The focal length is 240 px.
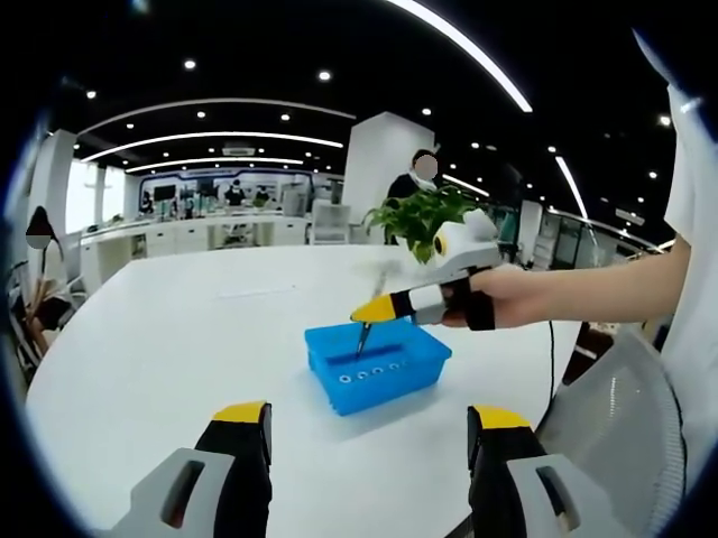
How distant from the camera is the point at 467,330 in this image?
0.48m

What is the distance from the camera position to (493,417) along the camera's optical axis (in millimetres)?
87

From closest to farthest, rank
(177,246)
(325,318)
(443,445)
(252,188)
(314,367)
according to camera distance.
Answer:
(443,445) → (314,367) → (325,318) → (177,246) → (252,188)

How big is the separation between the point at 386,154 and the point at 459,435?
341.0 centimetres

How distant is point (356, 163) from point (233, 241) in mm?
2573

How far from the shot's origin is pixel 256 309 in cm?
44.9

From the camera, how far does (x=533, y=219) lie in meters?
4.24

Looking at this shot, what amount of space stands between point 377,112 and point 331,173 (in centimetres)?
218.2

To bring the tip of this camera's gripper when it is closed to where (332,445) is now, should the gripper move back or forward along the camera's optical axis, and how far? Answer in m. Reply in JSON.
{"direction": "forward", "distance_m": 0.084}

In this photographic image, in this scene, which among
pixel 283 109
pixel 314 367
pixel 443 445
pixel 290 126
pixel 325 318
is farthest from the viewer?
pixel 290 126

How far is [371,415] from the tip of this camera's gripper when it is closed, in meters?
0.15

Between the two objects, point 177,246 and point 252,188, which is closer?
point 177,246

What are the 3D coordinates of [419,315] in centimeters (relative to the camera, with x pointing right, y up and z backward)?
(4.8, -2.4, -23.7)

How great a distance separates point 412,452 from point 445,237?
9.49 inches

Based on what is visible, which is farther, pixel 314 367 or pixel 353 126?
pixel 353 126

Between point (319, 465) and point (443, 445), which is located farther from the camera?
point (443, 445)

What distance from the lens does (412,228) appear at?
2.459 feet

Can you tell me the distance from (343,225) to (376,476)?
10.276 feet

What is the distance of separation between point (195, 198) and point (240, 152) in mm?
1433

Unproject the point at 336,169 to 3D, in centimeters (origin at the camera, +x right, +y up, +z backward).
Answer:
(-82.3, 279.1, -484.2)

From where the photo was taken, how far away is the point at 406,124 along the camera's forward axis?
2.89 m

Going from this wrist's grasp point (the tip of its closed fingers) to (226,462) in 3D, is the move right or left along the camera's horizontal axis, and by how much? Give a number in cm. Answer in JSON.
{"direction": "left", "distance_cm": 5.0}

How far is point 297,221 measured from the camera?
2687 millimetres

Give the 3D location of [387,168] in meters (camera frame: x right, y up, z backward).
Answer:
(0.218, 1.731, -2.993)

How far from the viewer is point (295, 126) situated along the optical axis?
3.73 metres

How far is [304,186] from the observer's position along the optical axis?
4750mm

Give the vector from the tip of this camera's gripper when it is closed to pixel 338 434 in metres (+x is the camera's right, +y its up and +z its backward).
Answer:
(-0.039, -0.091, -0.099)
